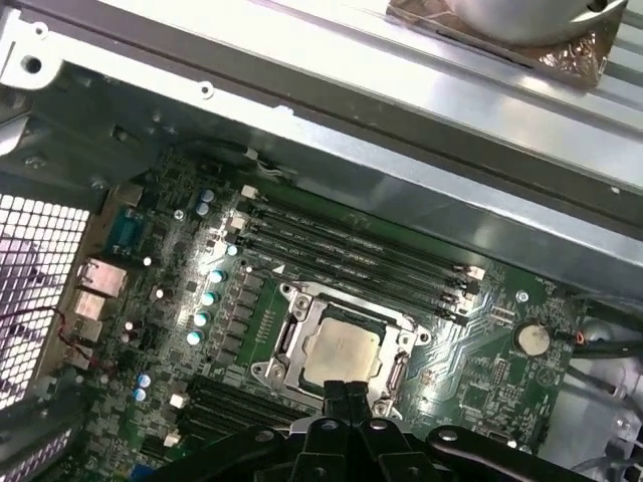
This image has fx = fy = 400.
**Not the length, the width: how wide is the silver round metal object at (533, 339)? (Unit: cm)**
roughly 2.1 cm

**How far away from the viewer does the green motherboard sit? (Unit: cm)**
roughly 25.2 cm

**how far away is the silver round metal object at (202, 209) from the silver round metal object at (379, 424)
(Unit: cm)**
roughly 18.0 cm

